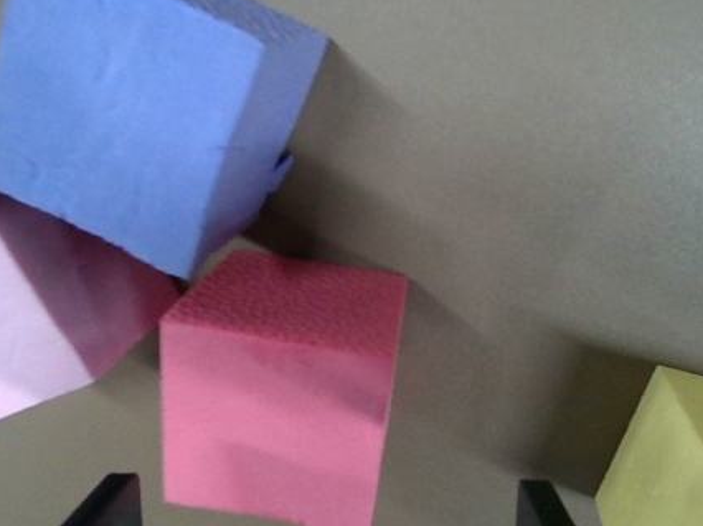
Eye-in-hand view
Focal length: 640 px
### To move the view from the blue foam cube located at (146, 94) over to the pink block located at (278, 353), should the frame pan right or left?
right

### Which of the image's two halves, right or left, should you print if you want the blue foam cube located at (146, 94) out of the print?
right

